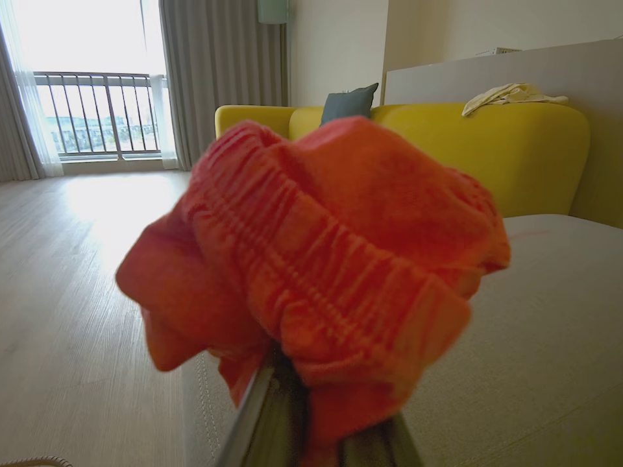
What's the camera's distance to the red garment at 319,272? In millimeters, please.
roughly 68 mm

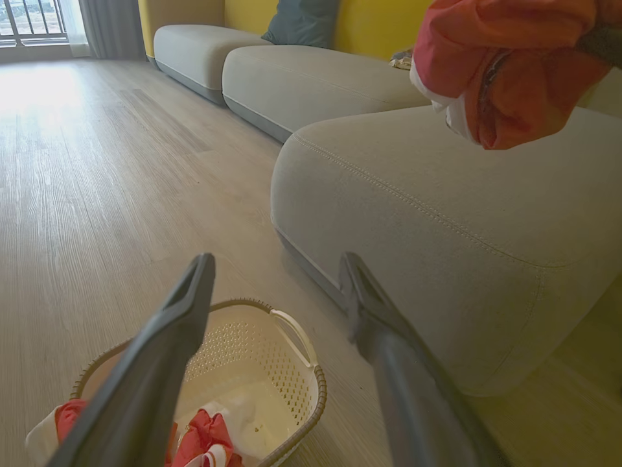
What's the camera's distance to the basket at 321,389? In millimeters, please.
roughly 419 mm

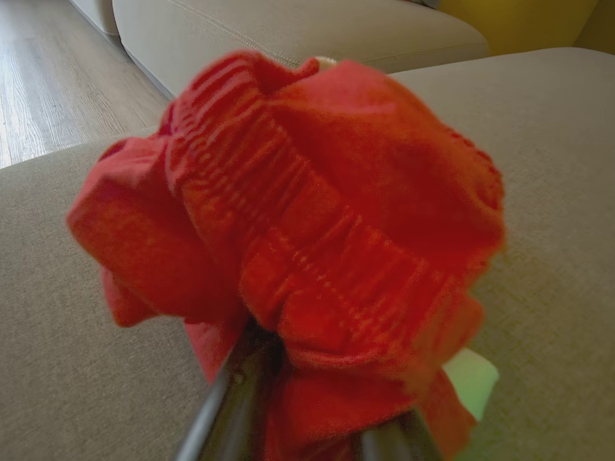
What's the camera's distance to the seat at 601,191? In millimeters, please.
roughly 215 mm

